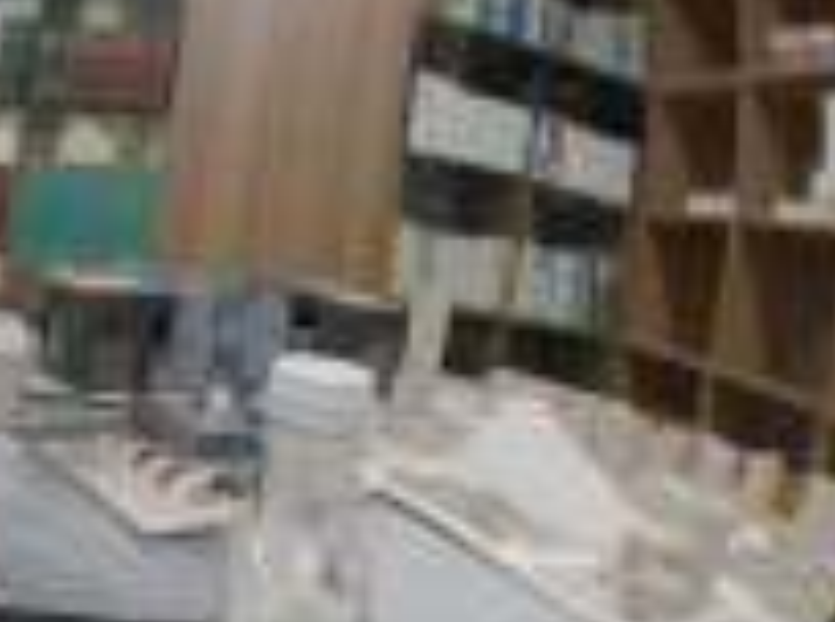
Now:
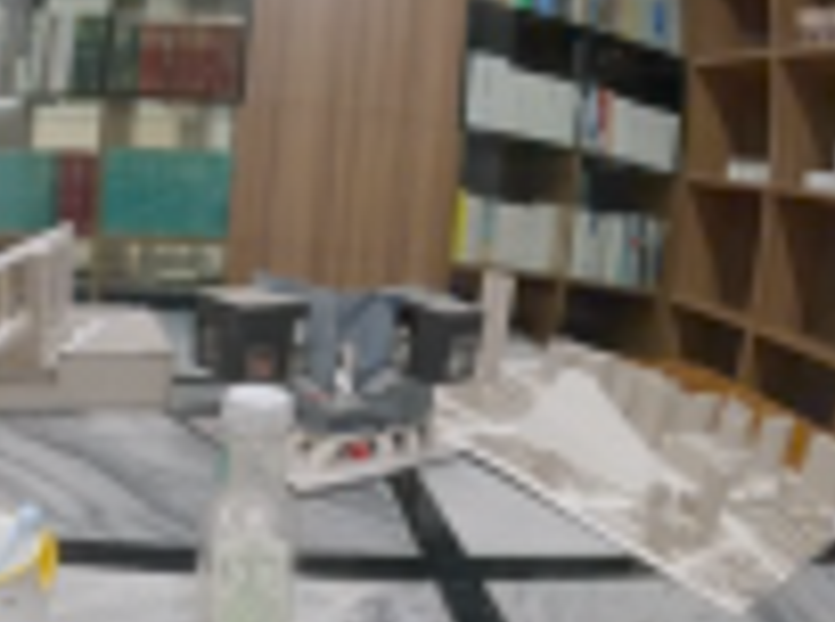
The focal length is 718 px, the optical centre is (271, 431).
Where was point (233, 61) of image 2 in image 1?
[162, 71]
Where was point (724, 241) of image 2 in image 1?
[682, 280]
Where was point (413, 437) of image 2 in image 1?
hidden
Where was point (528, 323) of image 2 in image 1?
[465, 362]
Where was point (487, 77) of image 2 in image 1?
[432, 98]
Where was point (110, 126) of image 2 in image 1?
[30, 138]
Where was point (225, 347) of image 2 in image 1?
[69, 345]
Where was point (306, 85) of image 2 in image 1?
[238, 100]
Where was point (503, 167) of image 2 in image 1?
[450, 201]
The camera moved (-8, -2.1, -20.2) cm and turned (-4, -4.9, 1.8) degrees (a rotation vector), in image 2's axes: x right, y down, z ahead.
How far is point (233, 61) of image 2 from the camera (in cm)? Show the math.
In image 1: (162, 71)
Lens distortion: too large to triangulate
Depth: about 215.7 cm
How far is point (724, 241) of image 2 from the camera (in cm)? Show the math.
In image 1: (682, 280)
Lens distortion: too large to triangulate
Depth: about 239.4 cm
